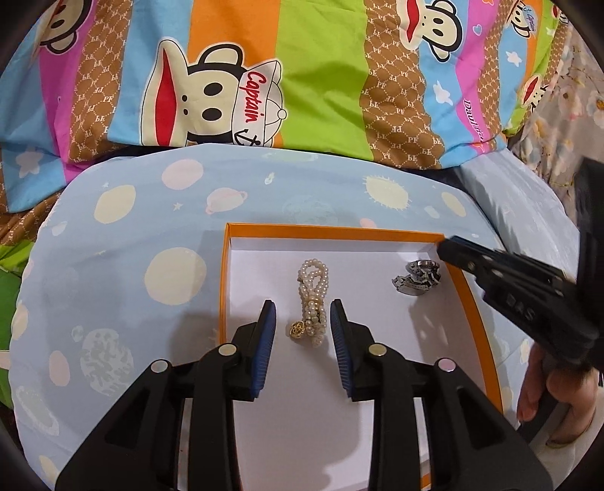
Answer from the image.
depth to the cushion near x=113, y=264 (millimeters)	144
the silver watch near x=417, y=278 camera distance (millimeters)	192
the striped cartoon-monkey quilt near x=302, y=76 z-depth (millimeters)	277
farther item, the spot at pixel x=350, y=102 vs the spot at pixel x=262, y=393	spot at pixel x=350, y=102
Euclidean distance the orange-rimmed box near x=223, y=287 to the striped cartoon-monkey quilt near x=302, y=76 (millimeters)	312
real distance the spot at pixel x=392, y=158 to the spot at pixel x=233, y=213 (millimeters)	296
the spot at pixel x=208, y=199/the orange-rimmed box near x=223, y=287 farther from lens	spot at pixel x=208, y=199
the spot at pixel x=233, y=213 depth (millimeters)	201
